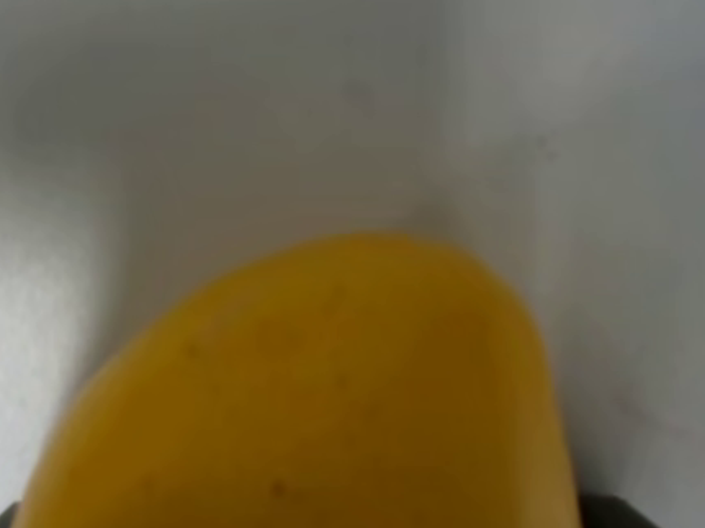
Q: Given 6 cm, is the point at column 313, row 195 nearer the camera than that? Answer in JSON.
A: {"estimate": false}
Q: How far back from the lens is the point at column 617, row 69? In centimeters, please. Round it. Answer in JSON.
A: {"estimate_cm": 10}
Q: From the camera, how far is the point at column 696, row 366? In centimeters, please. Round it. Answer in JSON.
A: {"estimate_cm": 11}
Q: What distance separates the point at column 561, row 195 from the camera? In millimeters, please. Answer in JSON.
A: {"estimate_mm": 106}
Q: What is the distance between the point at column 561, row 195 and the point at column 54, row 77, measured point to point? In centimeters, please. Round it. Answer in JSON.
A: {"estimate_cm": 5}
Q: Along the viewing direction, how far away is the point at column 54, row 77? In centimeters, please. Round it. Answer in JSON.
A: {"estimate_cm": 10}
